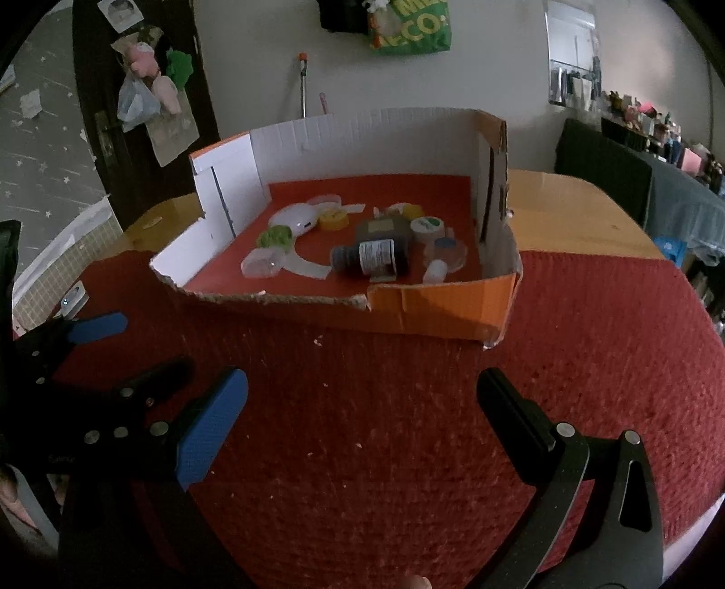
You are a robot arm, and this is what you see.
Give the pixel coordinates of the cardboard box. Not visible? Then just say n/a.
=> <435, 312>
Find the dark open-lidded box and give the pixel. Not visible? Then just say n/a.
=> n/a
